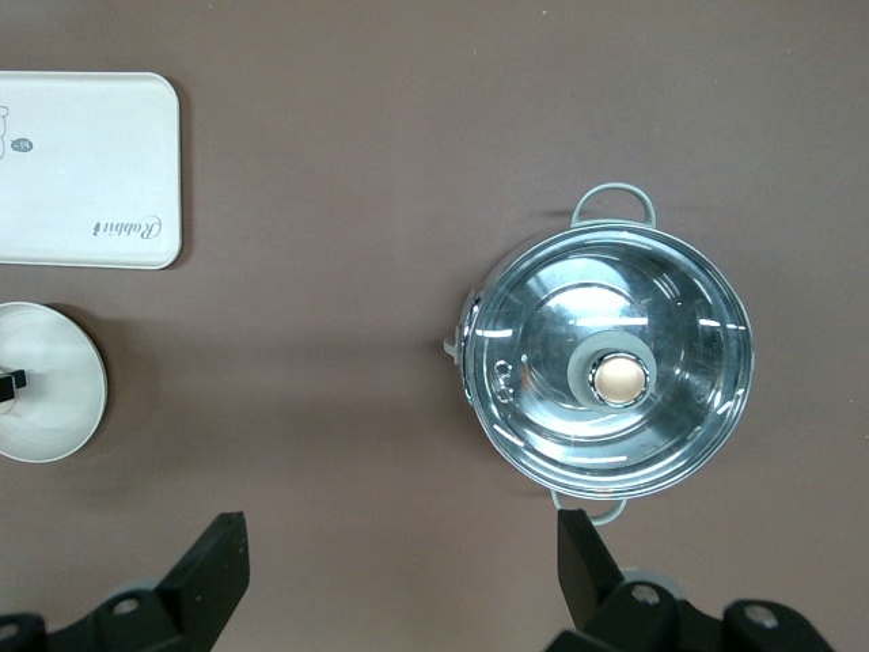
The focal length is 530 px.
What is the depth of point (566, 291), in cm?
54.7
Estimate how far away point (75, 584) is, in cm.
68.8
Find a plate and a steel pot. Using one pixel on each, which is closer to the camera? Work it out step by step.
Plate: pixel (48, 381), depth ≈ 64.9 cm
Steel pot: pixel (611, 360), depth ≈ 40.3 cm
Depths: 40.3 < 64.9
Closer: steel pot
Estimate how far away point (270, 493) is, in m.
0.642
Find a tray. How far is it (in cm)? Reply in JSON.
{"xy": [82, 171], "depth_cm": 61.4}
